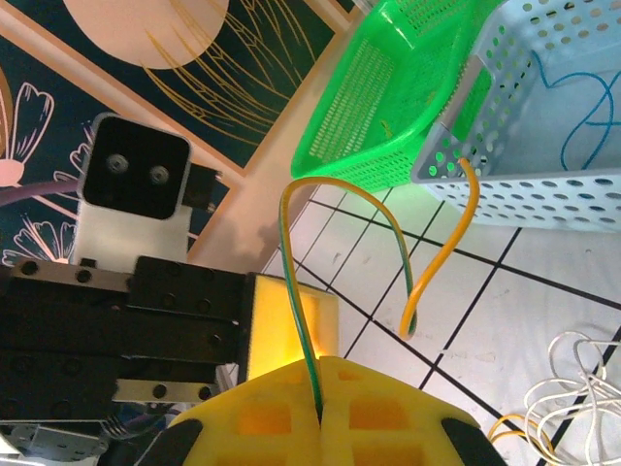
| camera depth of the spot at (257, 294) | 16.7 cm |
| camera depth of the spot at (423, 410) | 6.6 cm |
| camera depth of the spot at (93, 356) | 15.1 cm |
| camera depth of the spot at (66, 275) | 16.2 cm |
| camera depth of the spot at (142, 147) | 17.6 cm |
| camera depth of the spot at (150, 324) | 16.8 cm |
